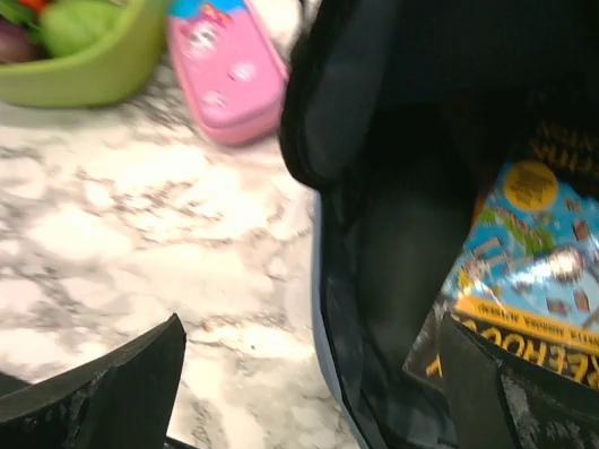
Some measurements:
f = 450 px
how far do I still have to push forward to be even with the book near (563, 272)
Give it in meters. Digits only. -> 0.088
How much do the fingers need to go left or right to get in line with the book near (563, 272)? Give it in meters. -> right: 0.146
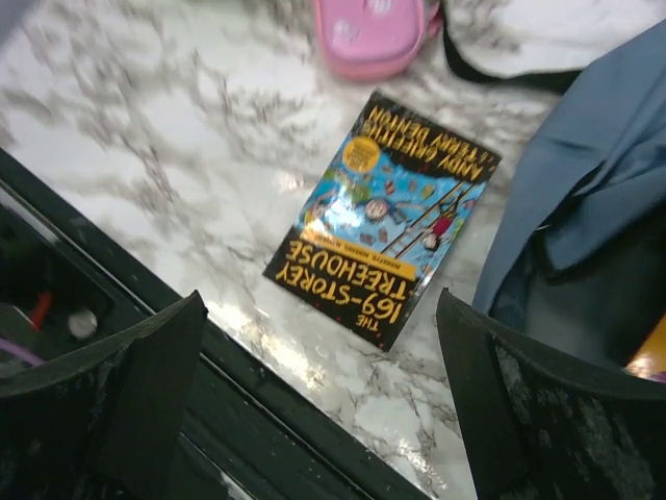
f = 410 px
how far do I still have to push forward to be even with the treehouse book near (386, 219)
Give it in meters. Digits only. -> 0.170
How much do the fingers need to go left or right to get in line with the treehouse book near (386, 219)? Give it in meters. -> right: 0.051
